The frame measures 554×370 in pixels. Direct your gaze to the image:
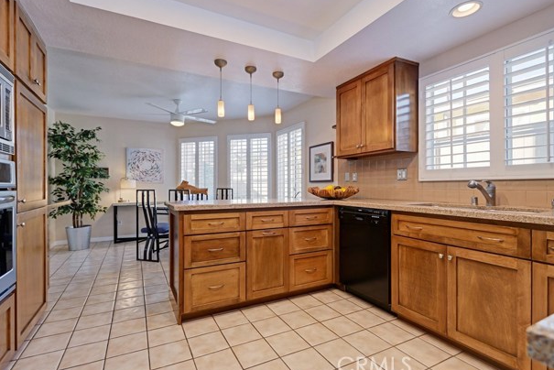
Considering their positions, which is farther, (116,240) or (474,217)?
(116,240)

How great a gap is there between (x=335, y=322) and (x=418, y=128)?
193cm

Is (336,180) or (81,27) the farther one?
(336,180)

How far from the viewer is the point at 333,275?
9.48 feet

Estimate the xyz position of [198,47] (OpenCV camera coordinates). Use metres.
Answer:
(-0.68, -1.19, 2.46)

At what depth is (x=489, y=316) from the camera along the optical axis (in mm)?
1667

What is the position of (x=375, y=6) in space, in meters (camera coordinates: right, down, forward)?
(0.72, -1.30, 2.07)

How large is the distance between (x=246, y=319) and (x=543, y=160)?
7.96 feet

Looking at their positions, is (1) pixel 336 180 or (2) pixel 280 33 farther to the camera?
(1) pixel 336 180

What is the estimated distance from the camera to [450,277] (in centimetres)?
186

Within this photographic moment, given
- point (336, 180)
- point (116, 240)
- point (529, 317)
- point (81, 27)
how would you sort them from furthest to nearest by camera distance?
1. point (116, 240)
2. point (336, 180)
3. point (81, 27)
4. point (529, 317)

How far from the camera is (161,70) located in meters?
3.51

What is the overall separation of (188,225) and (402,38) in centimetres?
228

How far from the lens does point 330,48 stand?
2.55 meters

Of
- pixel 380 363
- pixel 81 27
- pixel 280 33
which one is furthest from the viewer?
pixel 280 33

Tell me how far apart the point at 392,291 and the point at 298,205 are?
1.05 m

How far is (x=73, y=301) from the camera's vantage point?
2.65 m

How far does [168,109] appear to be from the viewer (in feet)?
16.8

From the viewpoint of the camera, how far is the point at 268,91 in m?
4.18

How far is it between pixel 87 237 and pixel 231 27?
4.42m

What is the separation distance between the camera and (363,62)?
2769mm

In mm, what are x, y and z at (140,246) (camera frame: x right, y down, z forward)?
(-2423, 1097, 5079)

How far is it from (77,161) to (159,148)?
158cm
